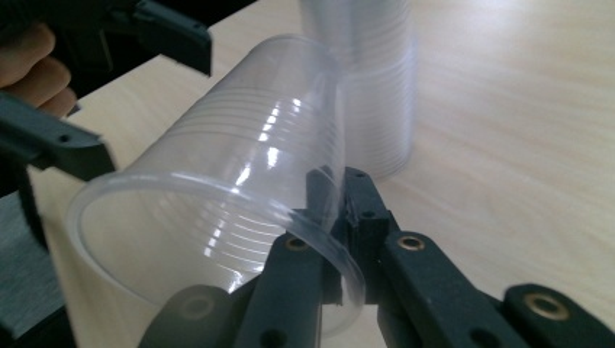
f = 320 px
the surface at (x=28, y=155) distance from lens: 0.107m.
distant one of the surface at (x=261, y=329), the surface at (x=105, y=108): The surface at (x=105, y=108).
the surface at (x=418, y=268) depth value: 0.063m.
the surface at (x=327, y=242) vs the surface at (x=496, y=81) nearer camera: The surface at (x=327, y=242).
